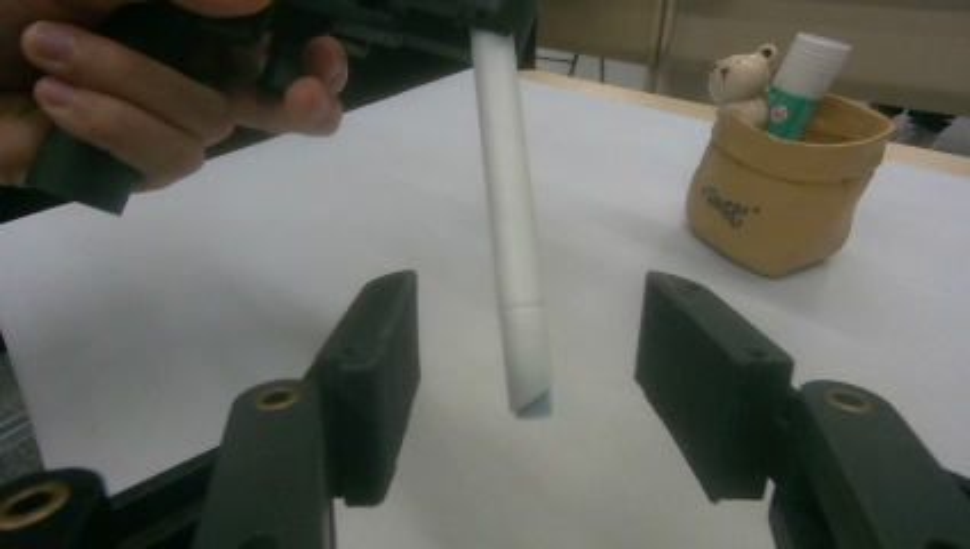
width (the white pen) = 0.012 meters
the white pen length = 0.110 meters
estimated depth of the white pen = 0.147 meters
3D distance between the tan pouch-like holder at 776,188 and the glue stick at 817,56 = 0.068 meters
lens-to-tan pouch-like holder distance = 0.239 meters
